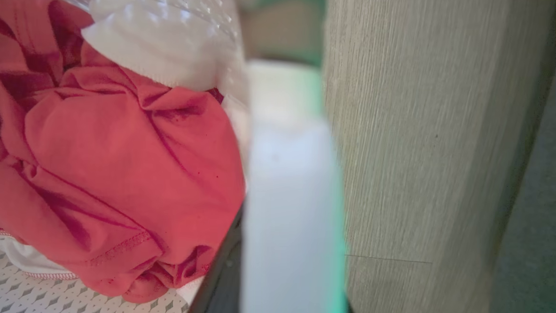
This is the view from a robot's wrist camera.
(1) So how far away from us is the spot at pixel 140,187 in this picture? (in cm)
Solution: 15.5 cm.
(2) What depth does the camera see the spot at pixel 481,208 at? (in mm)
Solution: 208 mm.
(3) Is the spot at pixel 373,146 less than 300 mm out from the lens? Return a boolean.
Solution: True
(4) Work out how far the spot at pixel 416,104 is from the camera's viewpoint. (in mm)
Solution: 191 mm.
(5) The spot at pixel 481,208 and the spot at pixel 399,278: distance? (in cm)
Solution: 9.8 cm.
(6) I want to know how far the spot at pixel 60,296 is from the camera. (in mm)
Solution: 169 mm.
